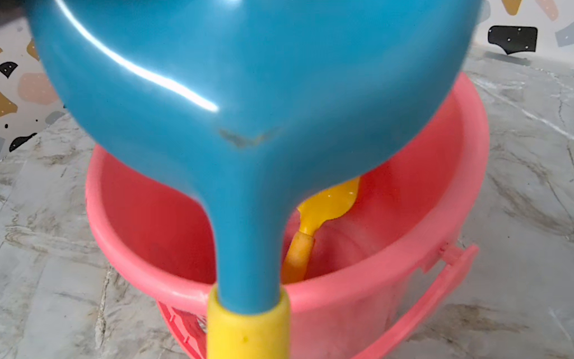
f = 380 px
Q1. As seen in the photo, which lies farther from the camera: the point at [432, 338] or the point at [249, 173]? Reply in plain English.
A1. I'd go with the point at [432, 338].

Q2. If you measured straight from the point at [432, 338] to the point at [5, 339] with a ruler, what would you get? Reply in plain English.
A2. Straight line: 0.389 m.

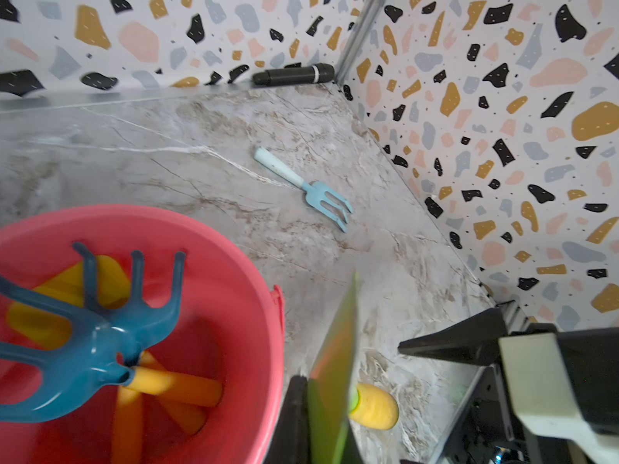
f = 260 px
Q3. As seen in the photo, which lies farther from the camera: the point at [139, 299] or the point at [488, 263]? Reply in plain English.
A3. I'd go with the point at [488, 263].

Q4. If you measured straight from the point at [74, 19] to the point at [448, 139] with a ruler, what would you get? Reply in plain English.
A4. Straight line: 0.685 m.

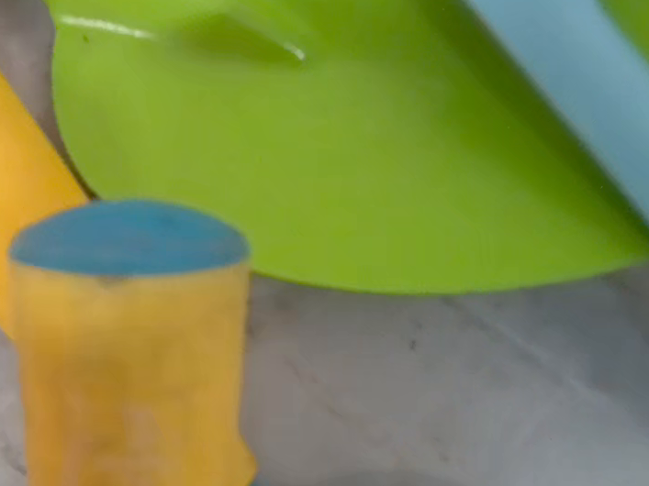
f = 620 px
Q5. If you measured straight from the point at [336, 332] to the point at [380, 196] with a ruler, what would you get? Reply in plain English.
A5. Straight line: 0.022 m.

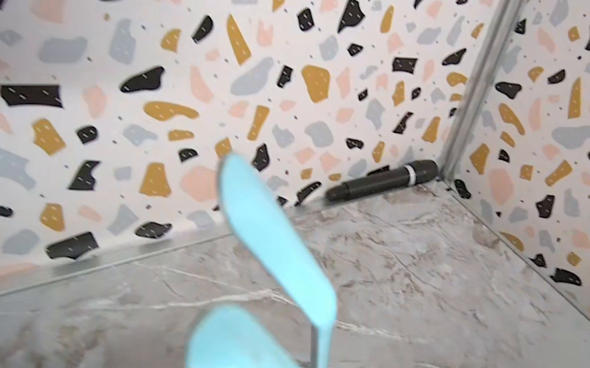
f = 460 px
Q6. If you measured straight from the point at [119, 279] to the point at [482, 145] with a ruler, what would you get? Reply in plain English.
A6. Straight line: 0.633 m.

